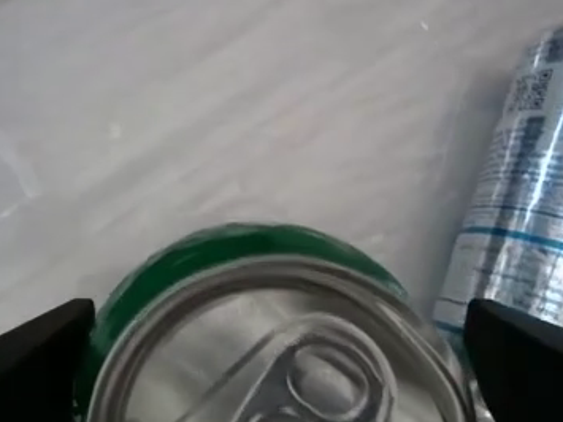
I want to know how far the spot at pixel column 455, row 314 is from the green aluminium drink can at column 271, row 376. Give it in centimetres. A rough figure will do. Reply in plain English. Straight-line distance, the spot at pixel column 455, row 314 to the green aluminium drink can at column 271, row 376: 10 centimetres.
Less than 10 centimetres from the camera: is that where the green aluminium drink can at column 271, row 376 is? Yep.
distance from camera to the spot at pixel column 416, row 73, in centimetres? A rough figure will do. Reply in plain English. The distance from the camera to the spot at pixel column 416, row 73 is 21 centimetres.
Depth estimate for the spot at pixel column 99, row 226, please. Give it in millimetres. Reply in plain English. The spot at pixel column 99, row 226 appears at a camera distance of 177 millimetres.
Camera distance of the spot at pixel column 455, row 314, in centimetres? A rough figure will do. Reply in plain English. Measured from the camera, the spot at pixel column 455, row 314 is 17 centimetres away.
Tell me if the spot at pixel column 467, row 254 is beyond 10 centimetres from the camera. Yep.
